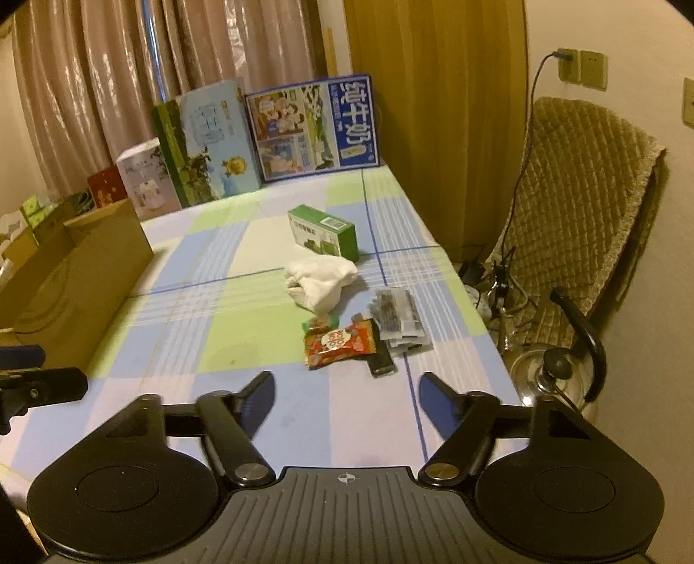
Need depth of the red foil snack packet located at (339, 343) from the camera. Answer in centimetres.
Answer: around 31.6 centimetres
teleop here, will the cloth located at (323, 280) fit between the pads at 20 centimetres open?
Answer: yes
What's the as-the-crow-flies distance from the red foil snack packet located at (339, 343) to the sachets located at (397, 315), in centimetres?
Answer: around 6.3 centimetres
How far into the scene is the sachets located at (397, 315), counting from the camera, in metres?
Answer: around 0.320 metres
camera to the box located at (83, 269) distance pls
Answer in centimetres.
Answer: around 35.3 centimetres
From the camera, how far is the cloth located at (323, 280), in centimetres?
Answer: around 36.2 centimetres
